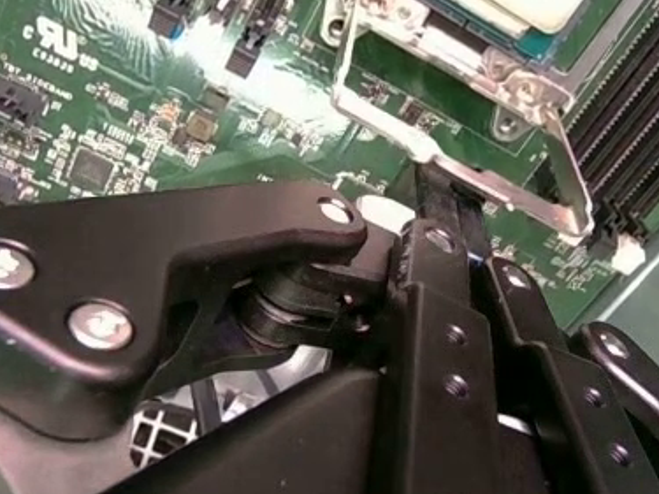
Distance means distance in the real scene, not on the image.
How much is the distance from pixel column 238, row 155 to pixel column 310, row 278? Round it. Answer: ~11cm
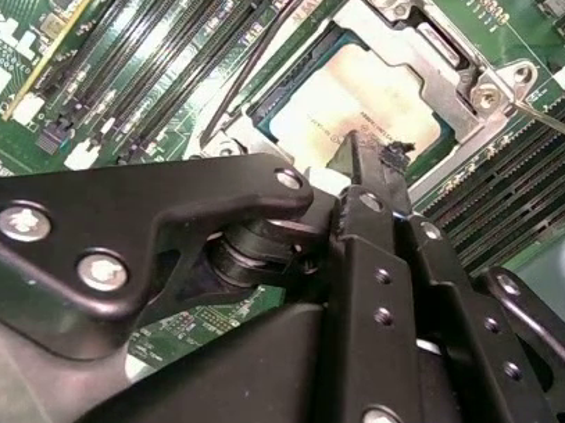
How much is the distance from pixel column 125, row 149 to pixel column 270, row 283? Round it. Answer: ~9cm
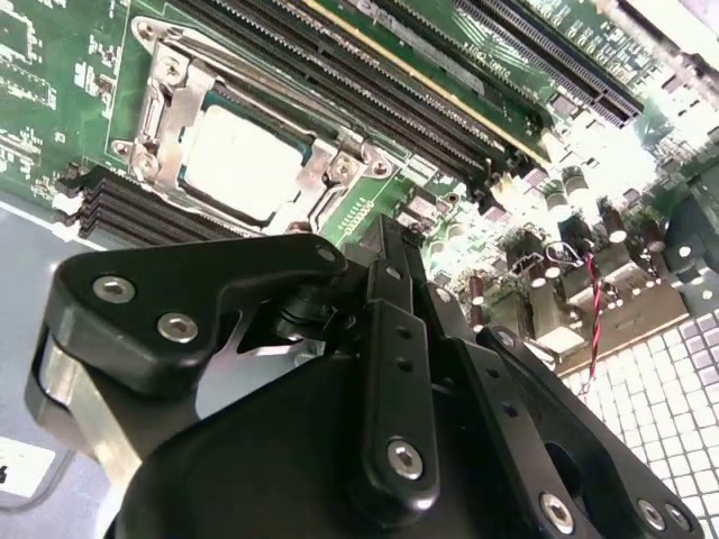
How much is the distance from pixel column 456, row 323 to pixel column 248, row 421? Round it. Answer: ~6cm
